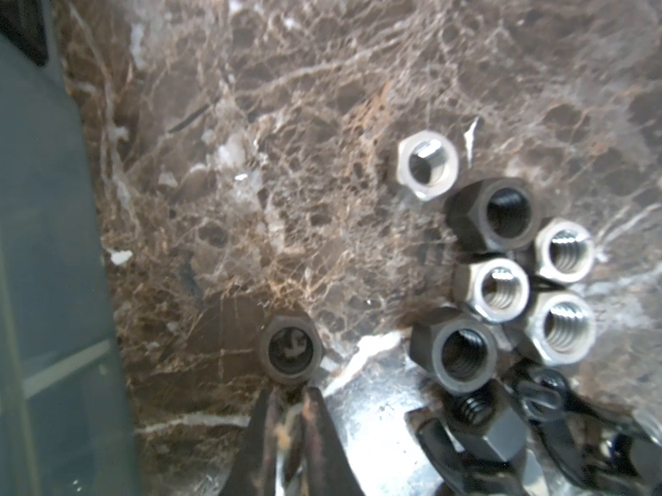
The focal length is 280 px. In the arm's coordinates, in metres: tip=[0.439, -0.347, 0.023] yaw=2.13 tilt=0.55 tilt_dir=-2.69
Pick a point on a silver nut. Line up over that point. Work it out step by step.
Silver nut: pixel (490, 283)
Where the gripper would land: (289, 396)
Offset right in the image ≈ 0.075 m
Offset up in the image ≈ 0.038 m
Image right, in the arm's axes = (cos(yaw), sin(yaw)) = (cos(2.13), sin(2.13)) = (-0.531, 0.848)
Image up, in the arm's axes = (-sin(yaw), cos(yaw)) = (-0.848, -0.531)
Move = offset right * image right + offset up * image up = 0.075 * (-0.531, 0.848) + 0.038 * (-0.848, -0.531) = (-0.072, 0.043) m
Goal = tip + move = (0.439, -0.347) + (-0.072, 0.043) = (0.367, -0.304) m
Distance to move = sqrt((-0.072)^2 + 0.043^2) = 0.084 m
Lined up already (within 0.02 m)? 0.084 >= 0.02, so no
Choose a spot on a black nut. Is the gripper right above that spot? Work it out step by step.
Black nut: pixel (492, 209)
Where the gripper would land: (289, 396)
Offset right in the image ≈ 0.075 m
Offset up in the image ≈ 0.063 m
Image right, in the arm's axes = (cos(yaw), sin(yaw)) = (cos(2.13), sin(2.13)) = (-0.531, 0.848)
Image up, in the arm's axes = (-sin(yaw), cos(yaw)) = (-0.848, -0.531)
Move = offset right * image right + offset up * image up = 0.075 * (-0.531, 0.848) + 0.063 * (-0.848, -0.531) = (-0.093, 0.030) m
Goal = tip + move = (0.439, -0.347) + (-0.093, 0.030) = (0.346, -0.317) m
Distance to move = sqrt((-0.093)^2 + 0.030^2) = 0.098 m
Lined up (within 0.02 m)? 0.098 >= 0.02, so no
